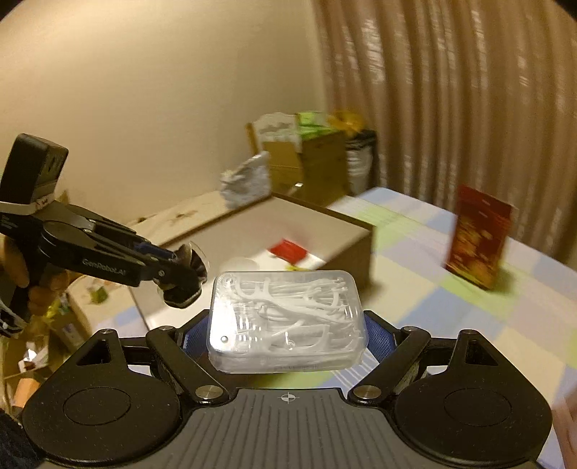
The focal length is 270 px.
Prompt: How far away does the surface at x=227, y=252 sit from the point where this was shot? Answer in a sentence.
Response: I'd estimate 0.52 m.

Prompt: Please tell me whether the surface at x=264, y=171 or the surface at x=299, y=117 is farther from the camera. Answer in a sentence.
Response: The surface at x=299, y=117 is the more distant one.

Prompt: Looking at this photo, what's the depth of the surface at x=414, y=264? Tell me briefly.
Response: Depth: 0.49 m.

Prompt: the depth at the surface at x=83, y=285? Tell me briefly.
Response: Depth: 1.02 m.

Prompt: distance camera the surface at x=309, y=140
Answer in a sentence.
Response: I'd estimate 1.25 m.

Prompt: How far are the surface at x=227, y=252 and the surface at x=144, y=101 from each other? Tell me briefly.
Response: Straight line: 1.44 m.

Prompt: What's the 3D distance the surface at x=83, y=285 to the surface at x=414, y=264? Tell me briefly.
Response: Around 1.37 m.

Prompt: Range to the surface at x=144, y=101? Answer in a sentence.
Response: It's about 1.30 m away.

